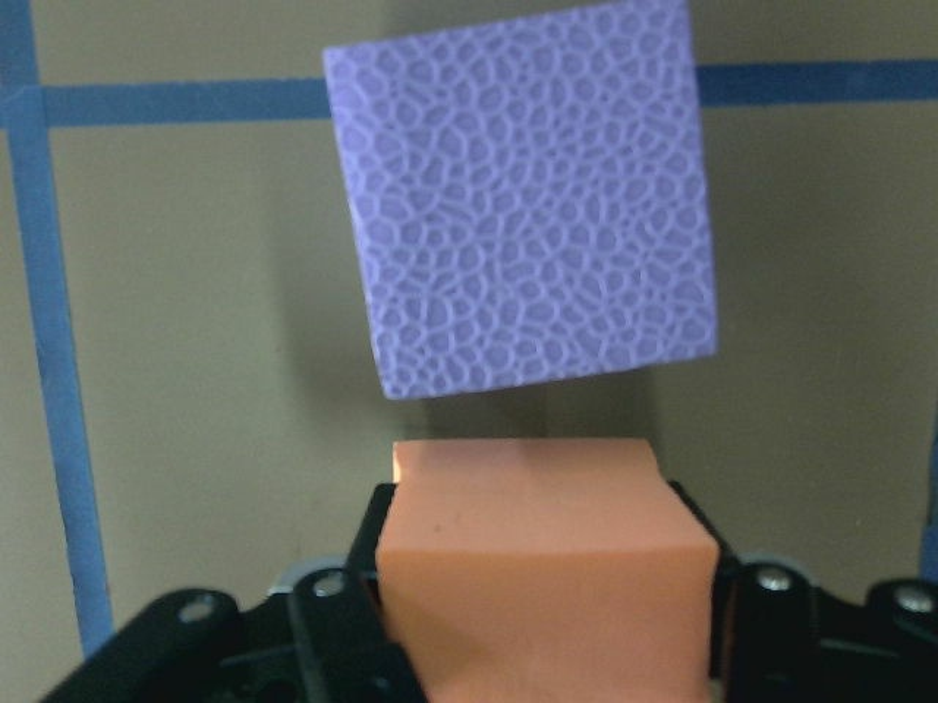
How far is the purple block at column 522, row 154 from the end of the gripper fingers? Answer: 8.5 centimeters.
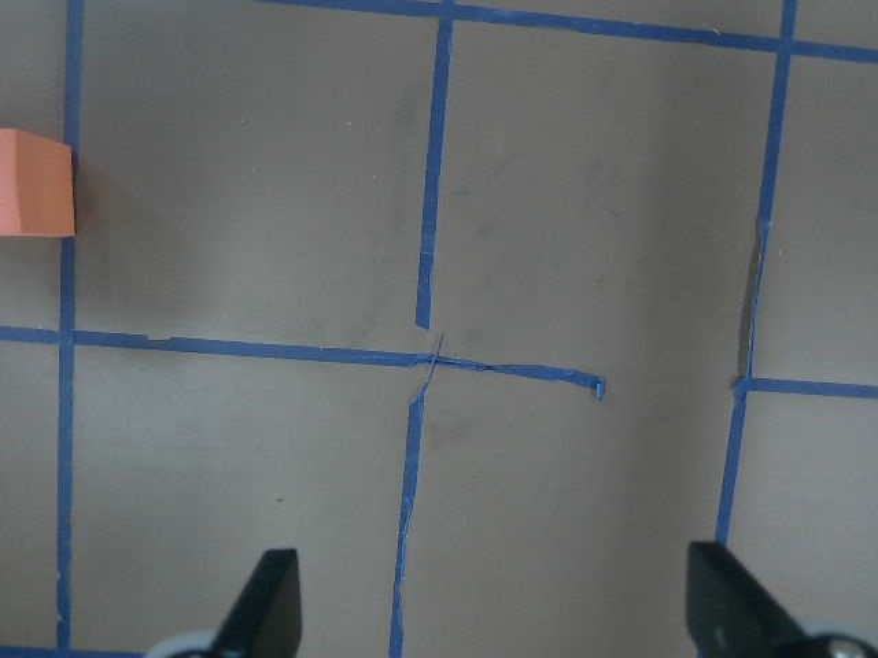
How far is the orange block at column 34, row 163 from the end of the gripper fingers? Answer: 37.6 centimeters.
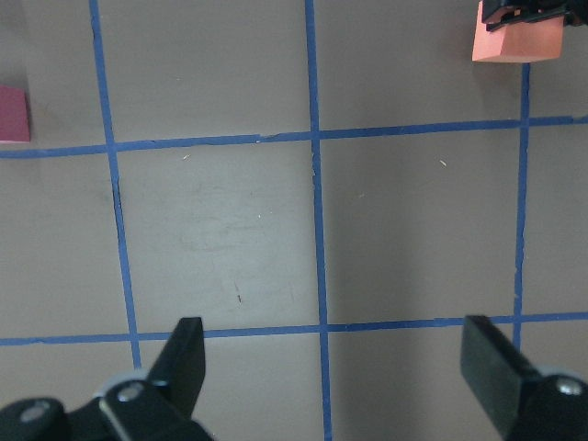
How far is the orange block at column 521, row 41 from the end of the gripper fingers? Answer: 38.7 centimeters.
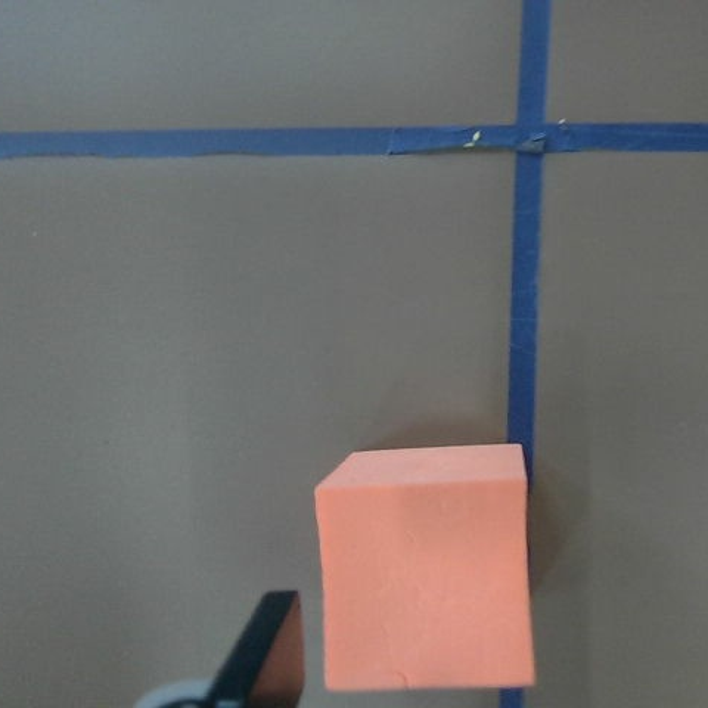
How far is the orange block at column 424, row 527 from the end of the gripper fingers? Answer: 3.8 centimeters.
